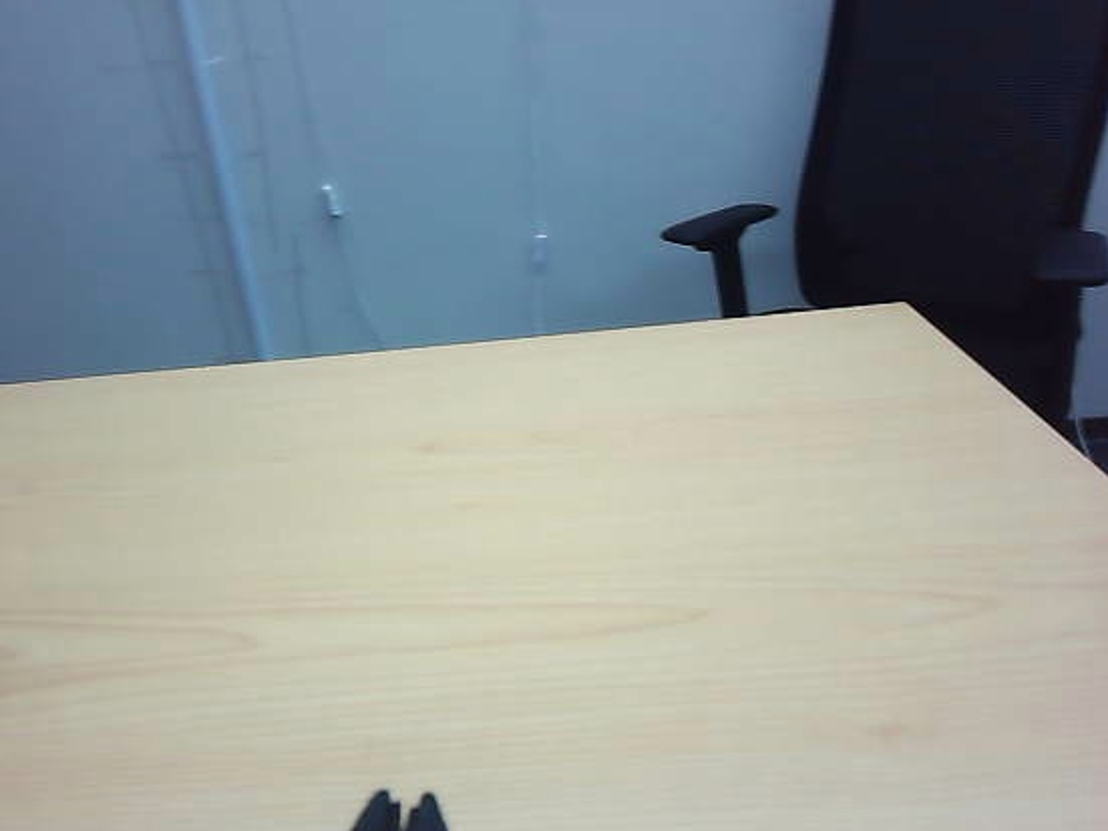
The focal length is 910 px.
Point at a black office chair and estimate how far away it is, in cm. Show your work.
Pixel: (956, 178)
Endpoints: (799, 193), (1082, 209)
Size in the image = √((1082 - 799)² + (209 - 193)²) = 283 px
Actual size ≈ 42.0 cm
Distance = focal length × actual size / size in the image = 910 × 42.0 / 283 = 135.1 cm
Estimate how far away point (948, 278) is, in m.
1.37
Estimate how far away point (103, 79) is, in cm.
166.7
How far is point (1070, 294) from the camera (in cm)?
128.1
